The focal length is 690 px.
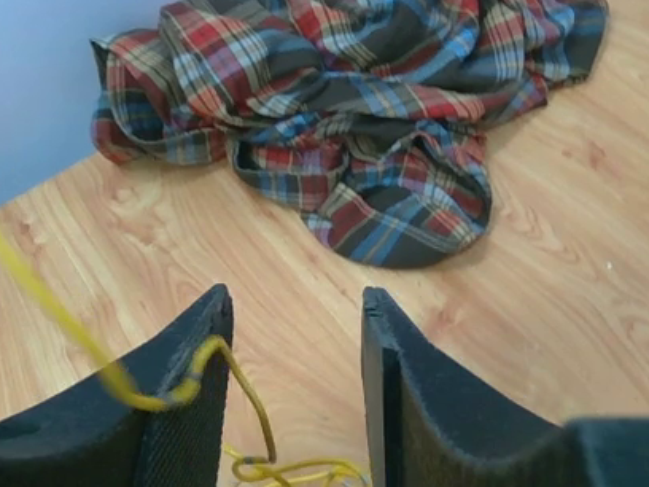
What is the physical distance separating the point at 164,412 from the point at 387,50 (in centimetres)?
45.4

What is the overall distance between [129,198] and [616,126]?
0.385m

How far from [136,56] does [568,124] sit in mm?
333

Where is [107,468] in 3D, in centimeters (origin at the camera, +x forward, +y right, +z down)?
(6.1, -1.9, 2.0)

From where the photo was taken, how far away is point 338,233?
1.562 feet

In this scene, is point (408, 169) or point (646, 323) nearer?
point (646, 323)

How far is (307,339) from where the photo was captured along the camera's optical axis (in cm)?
44.8

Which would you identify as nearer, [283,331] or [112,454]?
[112,454]

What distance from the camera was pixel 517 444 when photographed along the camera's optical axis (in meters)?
0.070

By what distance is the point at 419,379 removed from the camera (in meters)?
0.093

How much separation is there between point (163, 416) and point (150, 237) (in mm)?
455

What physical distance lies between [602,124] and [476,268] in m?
0.164

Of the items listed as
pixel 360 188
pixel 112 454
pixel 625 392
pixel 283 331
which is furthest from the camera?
pixel 360 188

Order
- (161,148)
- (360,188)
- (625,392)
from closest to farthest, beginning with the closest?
(625,392) → (360,188) → (161,148)

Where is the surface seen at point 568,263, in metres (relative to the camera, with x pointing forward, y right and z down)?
(0.449, 0.160, 0.013)

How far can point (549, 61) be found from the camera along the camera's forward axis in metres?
0.541

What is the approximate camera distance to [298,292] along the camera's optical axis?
1.546 ft

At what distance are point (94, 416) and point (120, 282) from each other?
17.38 inches

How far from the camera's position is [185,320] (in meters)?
0.123

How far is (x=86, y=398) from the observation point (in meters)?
0.087

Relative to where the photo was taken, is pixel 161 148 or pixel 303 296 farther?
pixel 161 148

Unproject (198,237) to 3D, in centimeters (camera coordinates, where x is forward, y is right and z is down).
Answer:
(51.6, -9.5, -0.5)

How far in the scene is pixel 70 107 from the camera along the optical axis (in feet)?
1.984
